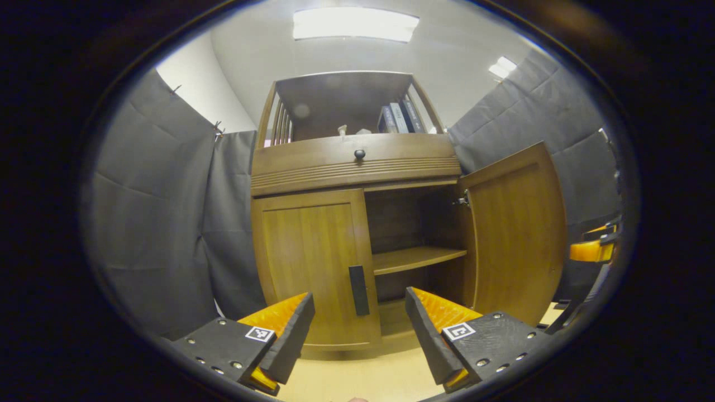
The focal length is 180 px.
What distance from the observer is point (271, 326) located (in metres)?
0.077

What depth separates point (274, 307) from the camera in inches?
4.06

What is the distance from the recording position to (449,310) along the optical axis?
0.091 metres

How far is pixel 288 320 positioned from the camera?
9.0cm

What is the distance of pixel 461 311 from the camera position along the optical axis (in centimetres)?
8.7

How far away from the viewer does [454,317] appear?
82mm

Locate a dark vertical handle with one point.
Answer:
(358, 290)

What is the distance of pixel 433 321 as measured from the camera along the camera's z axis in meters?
0.083

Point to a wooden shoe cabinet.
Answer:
(357, 167)

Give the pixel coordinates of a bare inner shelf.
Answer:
[416,258]

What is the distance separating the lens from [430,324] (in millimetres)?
79
